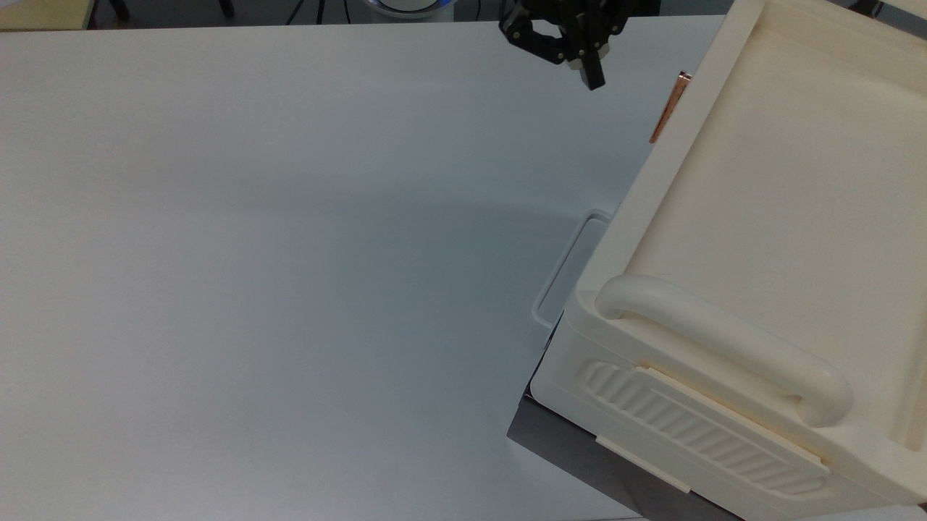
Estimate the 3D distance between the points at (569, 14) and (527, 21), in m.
0.034
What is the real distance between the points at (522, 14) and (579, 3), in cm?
4.7
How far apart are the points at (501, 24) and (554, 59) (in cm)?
5.5
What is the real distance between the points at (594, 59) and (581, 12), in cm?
4.8
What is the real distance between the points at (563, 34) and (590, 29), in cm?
2.3
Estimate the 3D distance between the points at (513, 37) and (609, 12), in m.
0.096
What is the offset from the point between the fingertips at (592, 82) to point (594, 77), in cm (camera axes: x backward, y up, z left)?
1.1, 0.1, 0.1
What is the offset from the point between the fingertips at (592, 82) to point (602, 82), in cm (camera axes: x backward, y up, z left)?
1.1, -0.3, -0.6
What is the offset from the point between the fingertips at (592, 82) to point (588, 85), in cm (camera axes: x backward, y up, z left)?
1.1, -0.5, 0.6
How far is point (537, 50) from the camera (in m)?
0.544
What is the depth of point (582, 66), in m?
0.573
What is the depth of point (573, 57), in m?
0.565
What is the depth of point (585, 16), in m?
0.543
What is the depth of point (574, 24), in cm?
53.2
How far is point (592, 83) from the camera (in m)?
0.584
